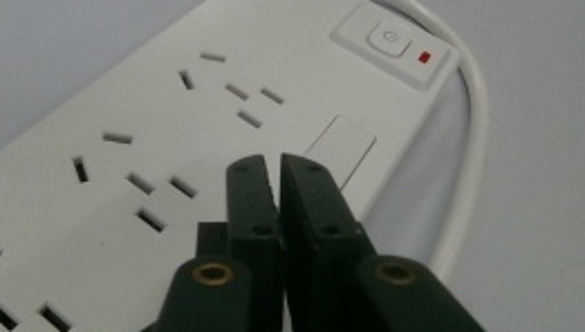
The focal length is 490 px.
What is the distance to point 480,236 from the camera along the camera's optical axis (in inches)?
6.79

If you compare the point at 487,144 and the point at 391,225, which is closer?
the point at 391,225

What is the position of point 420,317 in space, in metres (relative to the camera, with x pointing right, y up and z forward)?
(0.016, -0.020, 0.065)

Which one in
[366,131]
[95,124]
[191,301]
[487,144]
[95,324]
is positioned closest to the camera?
[191,301]

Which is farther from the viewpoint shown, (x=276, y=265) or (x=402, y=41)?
(x=402, y=41)

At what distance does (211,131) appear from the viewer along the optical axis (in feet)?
0.448

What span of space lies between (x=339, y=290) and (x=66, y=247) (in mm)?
65

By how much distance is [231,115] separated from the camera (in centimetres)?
14.2

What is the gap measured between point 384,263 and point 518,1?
23.9cm

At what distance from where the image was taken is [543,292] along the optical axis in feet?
0.544

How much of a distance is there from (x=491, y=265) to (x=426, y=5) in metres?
0.134

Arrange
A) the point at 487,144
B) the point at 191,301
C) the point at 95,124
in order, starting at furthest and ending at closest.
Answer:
the point at 487,144, the point at 95,124, the point at 191,301

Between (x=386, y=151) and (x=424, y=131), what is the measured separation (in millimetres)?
50

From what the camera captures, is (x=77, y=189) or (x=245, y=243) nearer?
(x=245, y=243)

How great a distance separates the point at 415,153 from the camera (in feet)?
0.609

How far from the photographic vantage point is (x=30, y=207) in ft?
0.357

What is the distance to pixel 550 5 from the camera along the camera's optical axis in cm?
27.3

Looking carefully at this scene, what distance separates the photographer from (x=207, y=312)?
0.206ft

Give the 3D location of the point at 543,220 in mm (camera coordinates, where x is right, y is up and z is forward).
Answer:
(86, -19, 183)

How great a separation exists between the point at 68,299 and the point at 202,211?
38mm

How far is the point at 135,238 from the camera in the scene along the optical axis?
11.2 cm

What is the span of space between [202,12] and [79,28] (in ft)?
0.174

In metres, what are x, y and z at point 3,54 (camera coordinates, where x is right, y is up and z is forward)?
(-0.104, 0.040, 0.161)
